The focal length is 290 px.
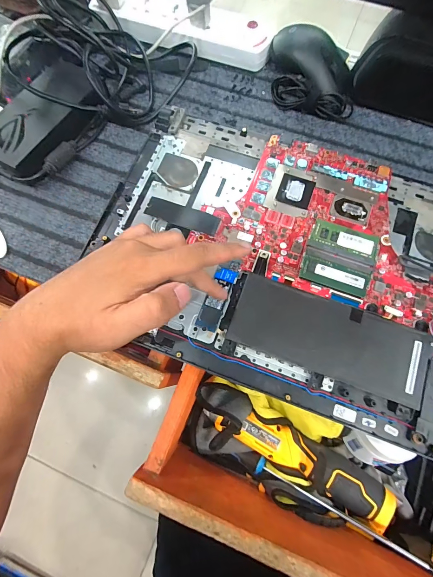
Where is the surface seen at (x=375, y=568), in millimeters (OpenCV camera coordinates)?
(161, 283, 292)

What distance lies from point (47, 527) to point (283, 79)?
1.308 metres

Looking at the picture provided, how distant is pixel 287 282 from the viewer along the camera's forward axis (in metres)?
0.302

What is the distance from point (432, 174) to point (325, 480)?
396 millimetres

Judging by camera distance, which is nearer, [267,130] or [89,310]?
[89,310]

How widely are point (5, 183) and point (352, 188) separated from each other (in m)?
0.423

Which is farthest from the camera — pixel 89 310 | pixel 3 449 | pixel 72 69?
pixel 72 69

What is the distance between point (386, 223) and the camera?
1.044 feet

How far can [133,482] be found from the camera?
27.5 centimetres

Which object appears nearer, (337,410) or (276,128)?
(337,410)

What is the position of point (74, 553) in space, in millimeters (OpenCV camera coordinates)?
(-441, 822, 898)

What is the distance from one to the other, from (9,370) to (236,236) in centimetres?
23.0

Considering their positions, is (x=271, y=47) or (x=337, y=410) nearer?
(x=337, y=410)

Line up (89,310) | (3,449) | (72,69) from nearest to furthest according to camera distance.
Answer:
(89,310) → (3,449) → (72,69)

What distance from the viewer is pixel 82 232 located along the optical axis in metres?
0.342

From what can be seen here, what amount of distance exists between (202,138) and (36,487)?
3.770 feet

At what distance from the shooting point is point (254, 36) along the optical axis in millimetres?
383

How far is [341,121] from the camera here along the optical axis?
0.378 m

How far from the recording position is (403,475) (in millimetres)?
415

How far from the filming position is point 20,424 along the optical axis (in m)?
0.223

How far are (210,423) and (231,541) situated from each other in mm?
139

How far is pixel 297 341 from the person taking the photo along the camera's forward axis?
0.914 feet

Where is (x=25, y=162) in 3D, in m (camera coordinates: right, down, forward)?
(-0.218, -0.144, 0.331)
